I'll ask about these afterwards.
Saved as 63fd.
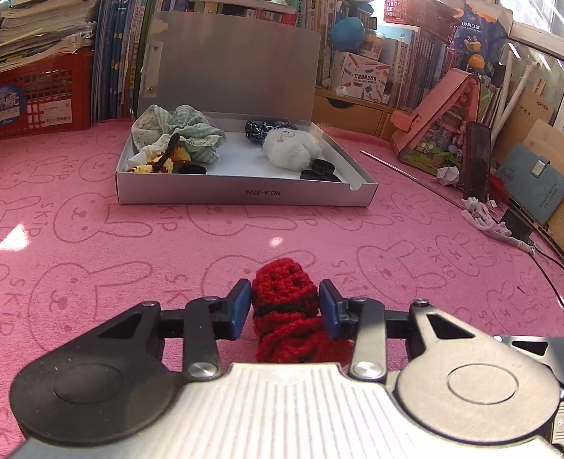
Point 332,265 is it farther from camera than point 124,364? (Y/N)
Y

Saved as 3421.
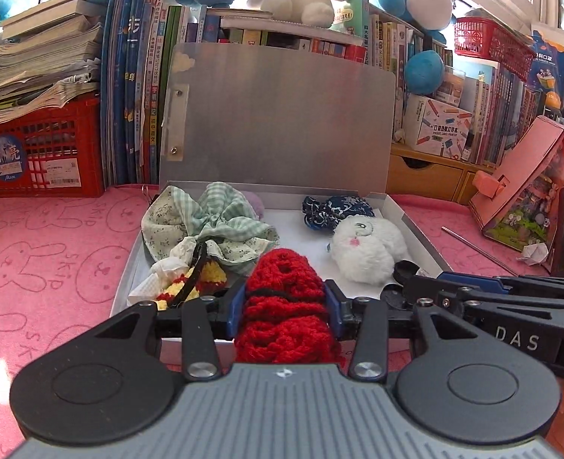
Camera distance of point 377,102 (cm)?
35.7 centimeters from the camera.

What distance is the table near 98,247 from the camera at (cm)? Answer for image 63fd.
I'd estimate 20.1 centimeters.

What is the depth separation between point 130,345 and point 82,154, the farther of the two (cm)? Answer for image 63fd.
Approximately 24.6 centimeters.

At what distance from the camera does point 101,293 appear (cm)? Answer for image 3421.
Maybe 20.4 centimeters.

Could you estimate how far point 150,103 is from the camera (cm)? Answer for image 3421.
Roughly 31.5 centimeters.

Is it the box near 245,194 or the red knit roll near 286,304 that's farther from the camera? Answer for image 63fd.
The farther one is the box.

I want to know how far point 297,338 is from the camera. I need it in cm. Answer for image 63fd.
About 13.0 centimeters from the camera.

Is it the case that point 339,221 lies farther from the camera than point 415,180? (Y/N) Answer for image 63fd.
N

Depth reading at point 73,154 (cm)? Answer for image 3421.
Close to 29.7 centimeters.

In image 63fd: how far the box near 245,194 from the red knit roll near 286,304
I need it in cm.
They're about 16.7 centimeters apart.

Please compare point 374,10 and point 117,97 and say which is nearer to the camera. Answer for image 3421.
Point 117,97 is in front.

